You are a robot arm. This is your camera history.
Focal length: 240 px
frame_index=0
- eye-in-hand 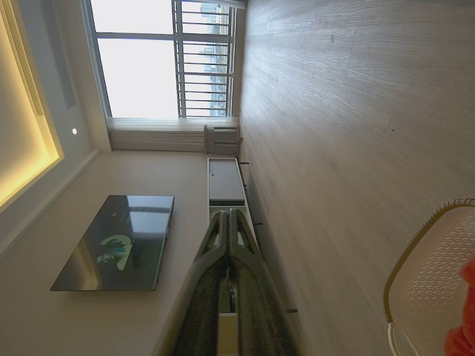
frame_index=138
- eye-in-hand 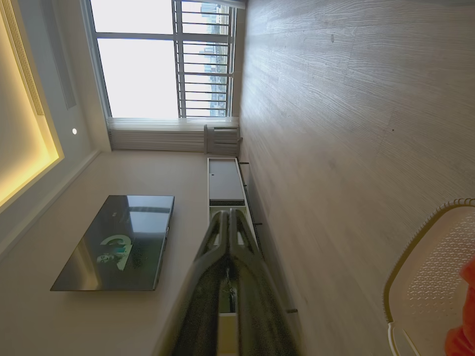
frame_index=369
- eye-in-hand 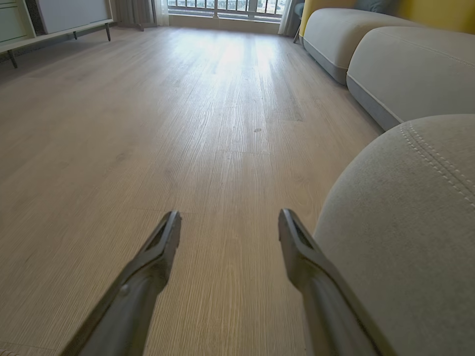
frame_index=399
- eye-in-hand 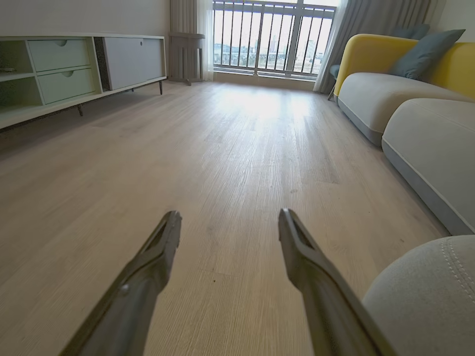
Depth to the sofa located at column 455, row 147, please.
80 centimetres, roughly.
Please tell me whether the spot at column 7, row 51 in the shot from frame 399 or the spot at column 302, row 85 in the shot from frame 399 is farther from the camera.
The more distant is the spot at column 302, row 85 in the shot from frame 399.
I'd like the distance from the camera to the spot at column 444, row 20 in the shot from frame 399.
The depth is 231 centimetres.
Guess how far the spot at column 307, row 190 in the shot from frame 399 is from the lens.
It's 103 centimetres away.
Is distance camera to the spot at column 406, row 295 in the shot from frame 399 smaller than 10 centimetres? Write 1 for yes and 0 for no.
0
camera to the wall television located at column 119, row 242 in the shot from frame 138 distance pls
I'd say 204 centimetres.
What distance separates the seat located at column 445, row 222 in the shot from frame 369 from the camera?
Estimated at 16 centimetres.
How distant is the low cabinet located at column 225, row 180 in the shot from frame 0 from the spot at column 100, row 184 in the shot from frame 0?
174 centimetres or so.
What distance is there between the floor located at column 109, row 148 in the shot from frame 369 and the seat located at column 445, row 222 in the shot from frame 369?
Straight line: 84 centimetres.
